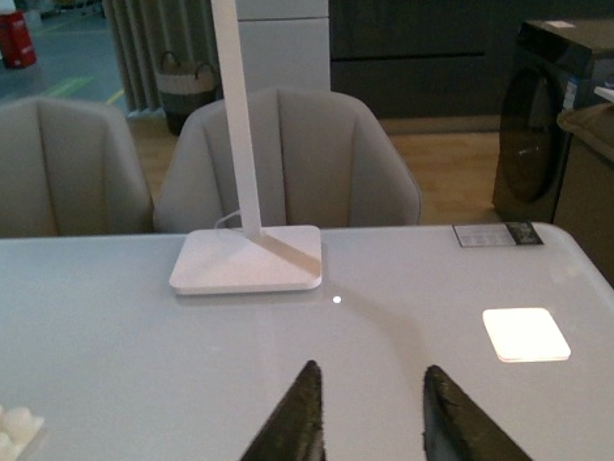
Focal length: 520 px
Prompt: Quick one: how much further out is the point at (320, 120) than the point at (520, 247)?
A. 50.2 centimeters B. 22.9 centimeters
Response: B

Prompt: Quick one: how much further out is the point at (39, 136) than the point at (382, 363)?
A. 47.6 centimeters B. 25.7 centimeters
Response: A

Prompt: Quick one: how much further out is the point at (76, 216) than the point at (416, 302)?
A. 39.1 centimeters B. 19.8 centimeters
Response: A

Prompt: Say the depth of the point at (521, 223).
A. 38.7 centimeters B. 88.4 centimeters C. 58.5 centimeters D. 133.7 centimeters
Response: B

